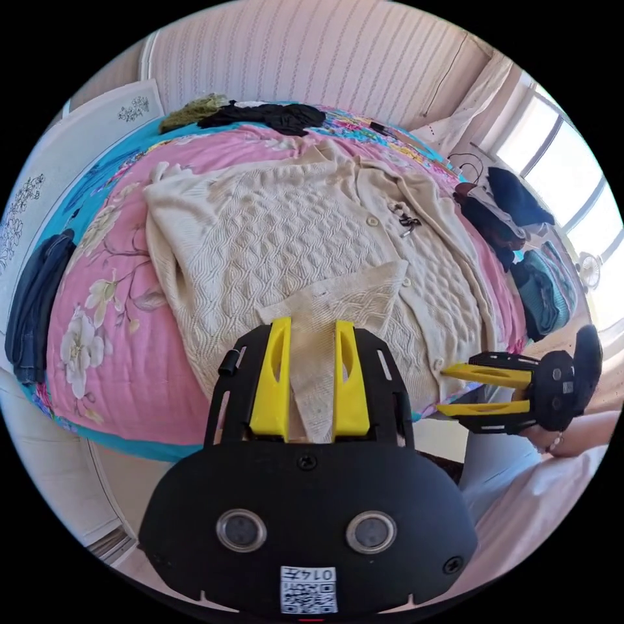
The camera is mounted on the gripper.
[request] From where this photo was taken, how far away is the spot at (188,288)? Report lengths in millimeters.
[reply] approximately 186 mm
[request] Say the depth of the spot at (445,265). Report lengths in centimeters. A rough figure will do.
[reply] approximately 31 cm
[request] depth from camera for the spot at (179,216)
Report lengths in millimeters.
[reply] approximately 204 mm
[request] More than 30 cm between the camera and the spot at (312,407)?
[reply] nope
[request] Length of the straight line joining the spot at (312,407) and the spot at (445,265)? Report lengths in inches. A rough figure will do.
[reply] approximately 14 in
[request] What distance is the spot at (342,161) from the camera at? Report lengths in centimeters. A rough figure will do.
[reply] approximately 36 cm
